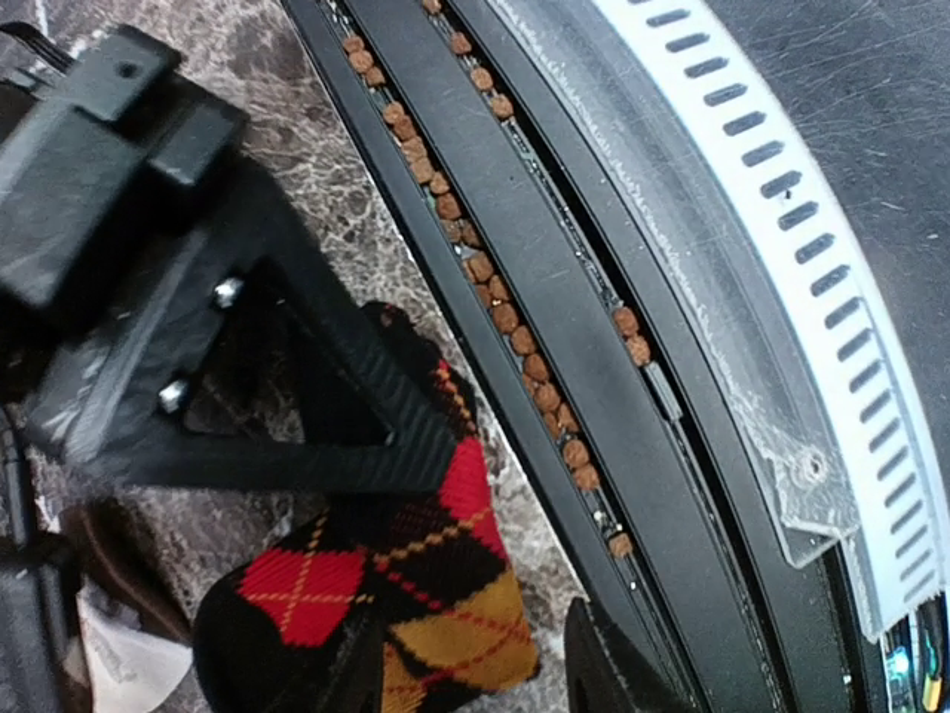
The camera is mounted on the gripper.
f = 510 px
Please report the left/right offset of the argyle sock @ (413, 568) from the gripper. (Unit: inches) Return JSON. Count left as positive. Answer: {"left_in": 0.6}
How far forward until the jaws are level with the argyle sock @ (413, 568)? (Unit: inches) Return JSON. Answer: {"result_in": 1.3}
